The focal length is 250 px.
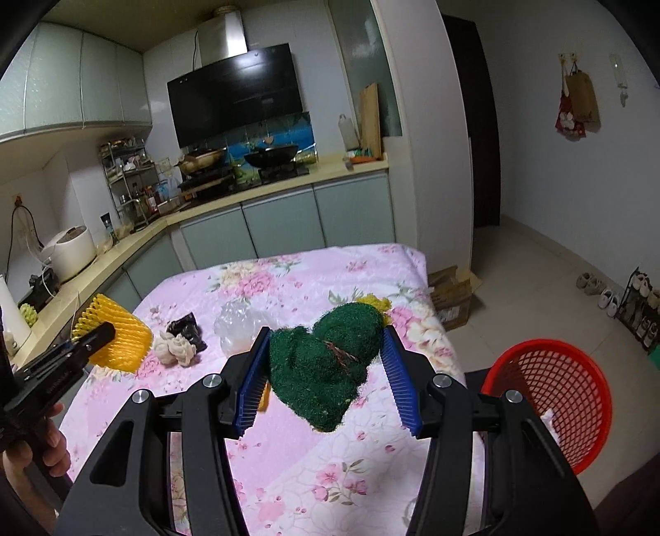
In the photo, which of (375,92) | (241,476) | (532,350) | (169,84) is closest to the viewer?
(241,476)

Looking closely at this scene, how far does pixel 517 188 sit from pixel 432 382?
2.435 metres

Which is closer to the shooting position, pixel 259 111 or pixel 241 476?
pixel 241 476

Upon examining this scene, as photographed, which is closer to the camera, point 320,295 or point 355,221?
point 320,295

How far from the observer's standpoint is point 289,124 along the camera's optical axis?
4.817 ft

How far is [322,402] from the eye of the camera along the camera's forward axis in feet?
0.296

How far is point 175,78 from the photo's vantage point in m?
1.128

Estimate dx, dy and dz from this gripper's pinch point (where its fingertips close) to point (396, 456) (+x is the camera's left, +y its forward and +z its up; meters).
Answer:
(-0.061, 0.049, -0.131)

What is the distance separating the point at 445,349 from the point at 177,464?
35.4 cm

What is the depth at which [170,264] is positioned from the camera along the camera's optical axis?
1.123 m

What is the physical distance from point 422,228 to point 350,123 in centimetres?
89.3

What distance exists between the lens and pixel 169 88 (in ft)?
3.587

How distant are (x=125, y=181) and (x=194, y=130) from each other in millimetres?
551

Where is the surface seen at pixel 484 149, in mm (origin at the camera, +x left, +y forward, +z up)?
(-1362, 1708, 1057)

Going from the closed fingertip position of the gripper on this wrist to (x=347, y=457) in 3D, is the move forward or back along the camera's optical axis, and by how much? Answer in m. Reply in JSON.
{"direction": "forward", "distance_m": 0.060}

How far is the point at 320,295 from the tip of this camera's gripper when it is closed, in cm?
30.5

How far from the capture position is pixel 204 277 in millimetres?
566

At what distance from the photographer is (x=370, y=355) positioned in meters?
0.107

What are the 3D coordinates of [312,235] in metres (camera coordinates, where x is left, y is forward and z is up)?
(0.078, 1.280, 0.179)

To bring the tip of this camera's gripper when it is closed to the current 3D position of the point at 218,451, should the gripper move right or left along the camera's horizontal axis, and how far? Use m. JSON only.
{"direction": "left", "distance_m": 0.028}

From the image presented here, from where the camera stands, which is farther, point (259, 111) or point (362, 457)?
point (259, 111)

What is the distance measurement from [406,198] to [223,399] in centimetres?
112.1

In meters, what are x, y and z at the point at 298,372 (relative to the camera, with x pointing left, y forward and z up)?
(0.011, 0.093, -0.040)

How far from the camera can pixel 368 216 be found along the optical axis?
1.272 metres

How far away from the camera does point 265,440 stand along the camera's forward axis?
0.219 meters

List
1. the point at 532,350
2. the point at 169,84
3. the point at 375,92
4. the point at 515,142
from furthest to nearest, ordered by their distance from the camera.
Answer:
1. the point at 515,142
2. the point at 169,84
3. the point at 375,92
4. the point at 532,350

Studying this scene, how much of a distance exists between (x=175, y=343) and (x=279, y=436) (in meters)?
0.213
